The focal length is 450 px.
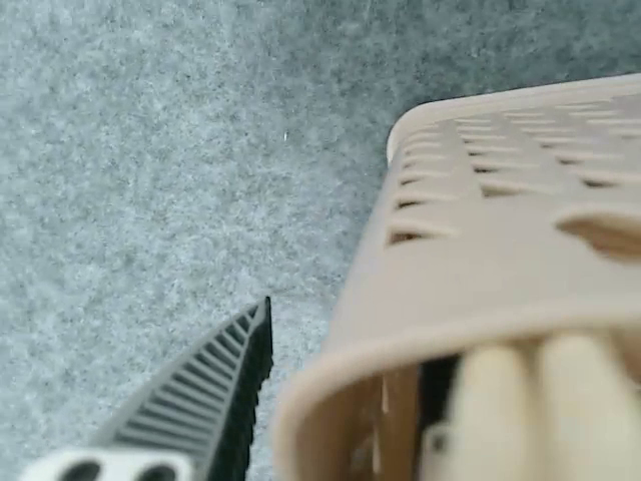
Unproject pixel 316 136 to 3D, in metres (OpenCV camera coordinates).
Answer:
(-0.001, -0.043, 0.181)

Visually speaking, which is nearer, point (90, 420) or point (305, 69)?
point (305, 69)

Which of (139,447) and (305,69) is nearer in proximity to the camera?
(139,447)

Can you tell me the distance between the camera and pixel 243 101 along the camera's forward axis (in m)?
0.179

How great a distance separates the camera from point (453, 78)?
0.559 feet

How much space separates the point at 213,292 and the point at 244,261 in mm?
21

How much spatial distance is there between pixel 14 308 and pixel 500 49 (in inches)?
9.38

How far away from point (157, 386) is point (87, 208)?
0.132 meters

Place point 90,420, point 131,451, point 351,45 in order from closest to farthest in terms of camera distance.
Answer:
point 131,451 → point 351,45 → point 90,420

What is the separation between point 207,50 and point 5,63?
0.084m

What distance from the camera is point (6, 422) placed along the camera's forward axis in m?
0.236

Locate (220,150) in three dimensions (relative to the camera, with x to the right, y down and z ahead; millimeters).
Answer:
(-40, -38, 185)

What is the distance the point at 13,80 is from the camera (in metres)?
0.183

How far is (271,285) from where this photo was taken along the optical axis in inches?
7.91

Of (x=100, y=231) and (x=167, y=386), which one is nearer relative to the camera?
(x=167, y=386)

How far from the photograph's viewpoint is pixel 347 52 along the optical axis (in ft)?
0.560

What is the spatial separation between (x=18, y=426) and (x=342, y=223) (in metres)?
0.202

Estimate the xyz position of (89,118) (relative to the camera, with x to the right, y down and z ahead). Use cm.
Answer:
(-9.4, -5.1, 18.5)

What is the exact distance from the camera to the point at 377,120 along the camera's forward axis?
0.177 m

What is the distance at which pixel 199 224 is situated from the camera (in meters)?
0.195

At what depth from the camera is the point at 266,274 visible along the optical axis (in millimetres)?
200

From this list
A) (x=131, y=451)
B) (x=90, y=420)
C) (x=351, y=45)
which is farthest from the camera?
(x=90, y=420)

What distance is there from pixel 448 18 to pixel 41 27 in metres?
0.156
